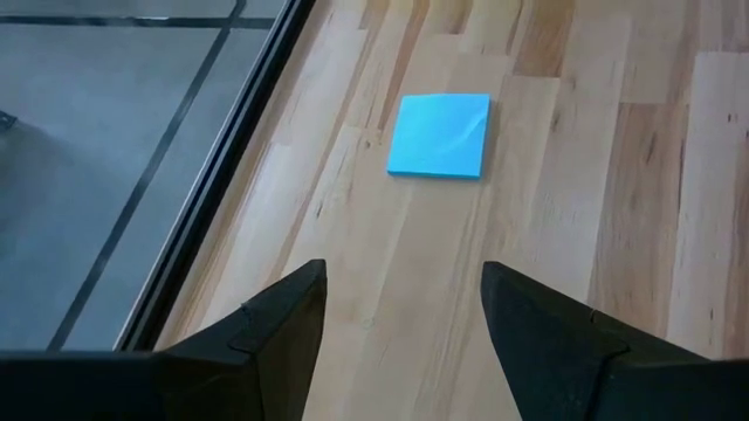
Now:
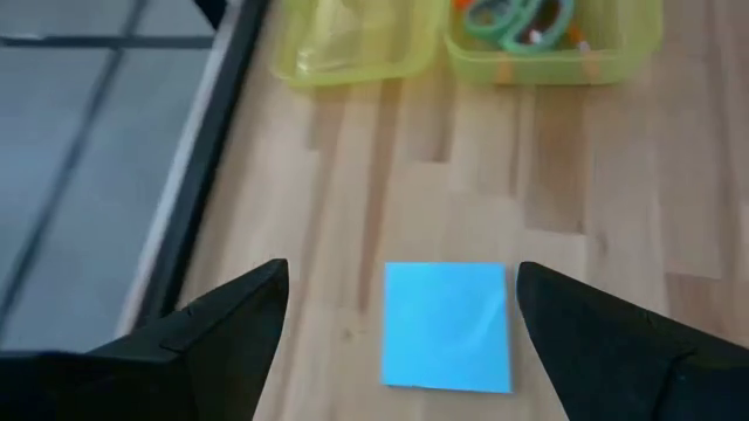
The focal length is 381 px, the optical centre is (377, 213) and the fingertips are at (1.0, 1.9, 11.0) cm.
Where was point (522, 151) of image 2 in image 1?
[521, 22]
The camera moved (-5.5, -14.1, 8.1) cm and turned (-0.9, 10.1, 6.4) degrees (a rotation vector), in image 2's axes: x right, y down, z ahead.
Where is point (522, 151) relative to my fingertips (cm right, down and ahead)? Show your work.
In image 1: (521, 22)
Lens distortion: small
Without the rotation = (521, 22) rotated by (0.9, -10.1, -6.4) degrees = (428, 12)
Shift in y = 12 − 151 = -139 px
Pixels from centre = 12 − 213 = -201 px
Depth = (focal length × move down − pixels from centre × move ahead) ÷ shift = (381 × (-14.1) − (-201) × 8.1) ÷ (-139) = (-5372.1 − (-1628.1)) ÷ (-139) = -3744 ÷ (-139) = 26.9 cm
Right of the camera = (x − centre x) × depth ÷ focal length = (522 − 377) × 26.9 ÷ 381 = 10.2 cm
Down from the camera = (y − centre y) × depth ÷ focal length = (151 − 213) × 26.9 ÷ 381 = -4.4 cm
Offset = (right, down, depth) − fingertips = (10.2, -4.4, 26.9) − (1.0, 1.9, 11.0) = (9.2, -6.3, 15.9) cm
Between the fingers? no
